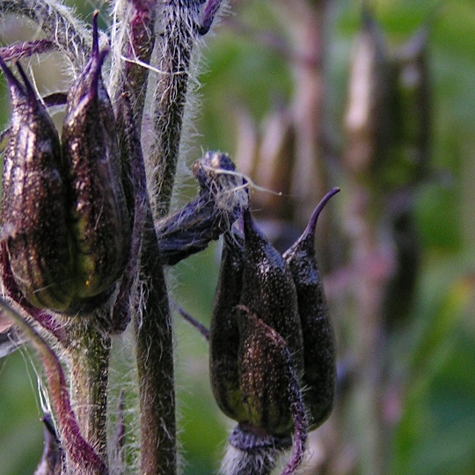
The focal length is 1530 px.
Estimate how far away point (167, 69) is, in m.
0.10
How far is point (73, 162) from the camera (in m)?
0.09
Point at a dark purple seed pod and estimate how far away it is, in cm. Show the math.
Location: (97, 182)
Endpoints: (93, 17), (99, 298)
Apparent span = sqrt((99 - 93)^2 + (298 - 17)^2) = 281 px
True span: about 1.7 cm
Depth = focal length * true span / apparent span = 1530 * 1.7 / 281 = 9.3 cm
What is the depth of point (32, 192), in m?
0.09
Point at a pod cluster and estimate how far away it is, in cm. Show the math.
Location: (62, 196)
Endpoints: (62, 312), (93, 30)
Apparent span = sqrt((93 - 62)^2 + (312 - 30)^2) = 284 px
True span: about 1.7 cm
Depth = focal length * true span / apparent span = 1530 * 1.7 / 284 = 9.2 cm
